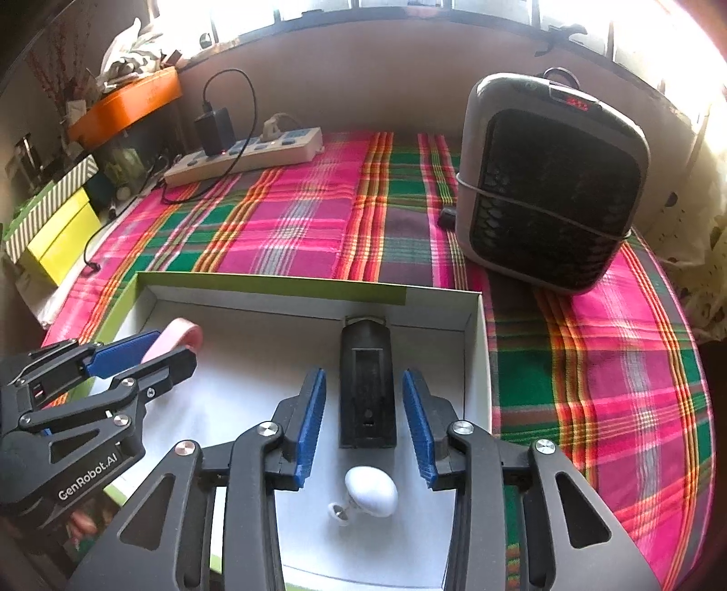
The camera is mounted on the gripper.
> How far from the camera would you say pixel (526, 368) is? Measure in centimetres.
13.8 centimetres
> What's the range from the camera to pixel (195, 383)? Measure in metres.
0.147 metres
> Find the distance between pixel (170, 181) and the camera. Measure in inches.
13.2 inches
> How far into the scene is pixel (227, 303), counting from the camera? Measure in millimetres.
172 millimetres
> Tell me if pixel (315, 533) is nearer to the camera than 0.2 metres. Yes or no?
Yes
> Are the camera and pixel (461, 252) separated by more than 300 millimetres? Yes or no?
No
